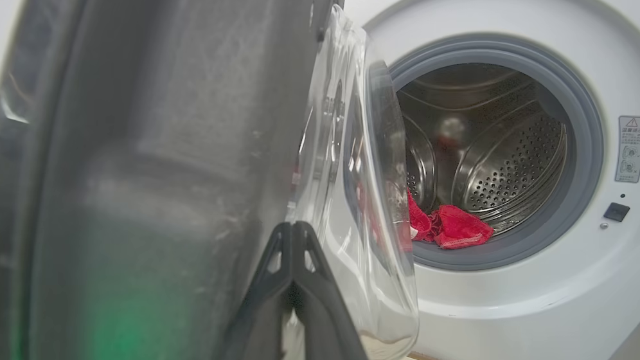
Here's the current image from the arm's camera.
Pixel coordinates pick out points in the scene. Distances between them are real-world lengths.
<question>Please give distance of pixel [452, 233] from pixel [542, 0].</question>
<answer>35.1 centimeters</answer>
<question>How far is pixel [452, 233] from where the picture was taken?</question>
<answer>55.1 centimeters</answer>
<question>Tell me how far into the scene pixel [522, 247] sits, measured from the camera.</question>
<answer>47.4 centimeters</answer>
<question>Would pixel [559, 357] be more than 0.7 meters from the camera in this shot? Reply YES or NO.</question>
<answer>NO</answer>
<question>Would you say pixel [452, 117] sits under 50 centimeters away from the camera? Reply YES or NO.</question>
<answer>NO</answer>
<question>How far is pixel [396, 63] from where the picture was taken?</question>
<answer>45.1 centimeters</answer>
